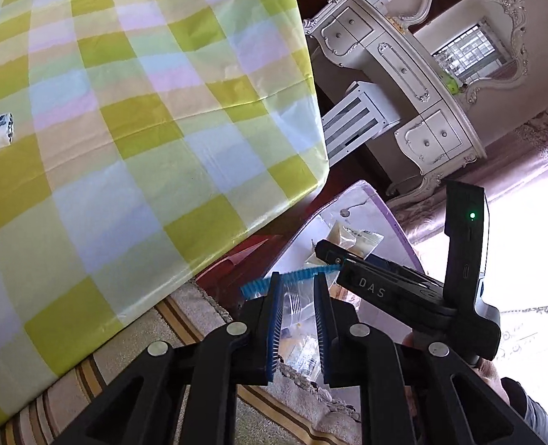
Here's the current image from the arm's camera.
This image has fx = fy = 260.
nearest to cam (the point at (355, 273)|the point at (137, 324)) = point at (137, 324)
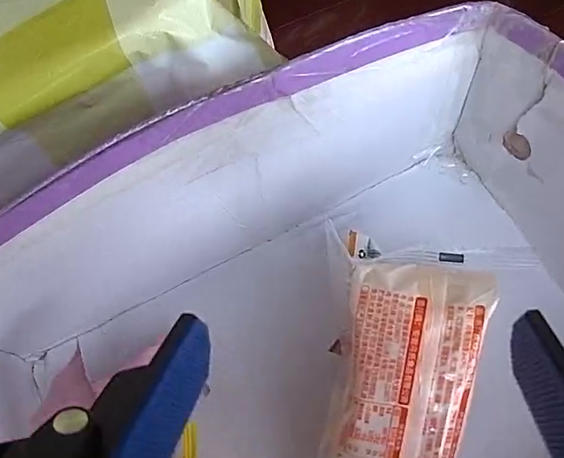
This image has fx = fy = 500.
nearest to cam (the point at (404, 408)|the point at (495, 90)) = point at (404, 408)
